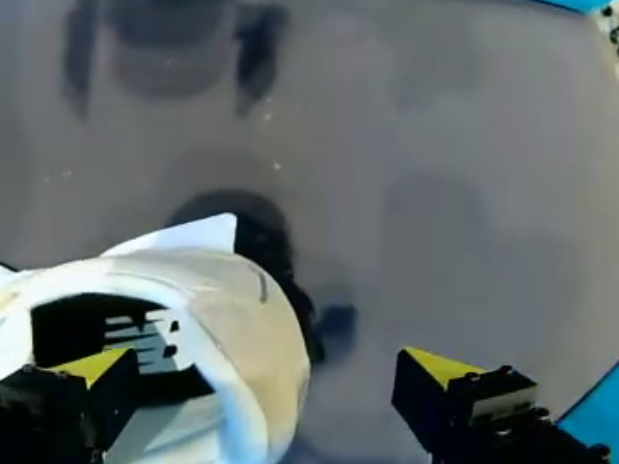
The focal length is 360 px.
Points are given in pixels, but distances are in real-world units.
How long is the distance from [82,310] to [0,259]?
0.290ft

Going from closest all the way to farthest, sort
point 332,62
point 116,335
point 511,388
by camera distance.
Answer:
point 511,388
point 116,335
point 332,62

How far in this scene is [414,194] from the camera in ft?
0.684

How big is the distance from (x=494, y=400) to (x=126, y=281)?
10.2cm

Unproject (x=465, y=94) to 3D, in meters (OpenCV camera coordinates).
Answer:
(0.109, -0.092, 0.216)

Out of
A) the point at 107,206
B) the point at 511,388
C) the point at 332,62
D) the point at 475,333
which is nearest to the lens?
the point at 511,388

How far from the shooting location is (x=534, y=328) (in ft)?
0.795

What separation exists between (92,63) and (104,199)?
3.21 inches

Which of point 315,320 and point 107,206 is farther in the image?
point 315,320

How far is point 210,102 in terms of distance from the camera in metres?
0.179

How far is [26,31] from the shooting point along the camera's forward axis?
0.147 meters

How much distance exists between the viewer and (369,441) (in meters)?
0.211

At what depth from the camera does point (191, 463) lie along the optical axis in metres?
0.100

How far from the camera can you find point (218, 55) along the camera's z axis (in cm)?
17.8

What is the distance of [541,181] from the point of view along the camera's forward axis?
0.777ft

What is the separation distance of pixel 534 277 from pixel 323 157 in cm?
19.0

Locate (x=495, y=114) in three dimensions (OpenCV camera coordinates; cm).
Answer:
(13.6, -8.2, 22.3)

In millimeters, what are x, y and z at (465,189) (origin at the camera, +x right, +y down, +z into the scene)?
(102, -27, 218)

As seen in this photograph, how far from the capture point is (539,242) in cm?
23.8

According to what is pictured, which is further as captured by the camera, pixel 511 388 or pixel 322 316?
pixel 322 316

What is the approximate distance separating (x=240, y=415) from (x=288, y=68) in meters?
0.177

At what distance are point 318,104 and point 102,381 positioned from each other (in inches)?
6.78

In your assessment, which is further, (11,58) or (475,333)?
(475,333)
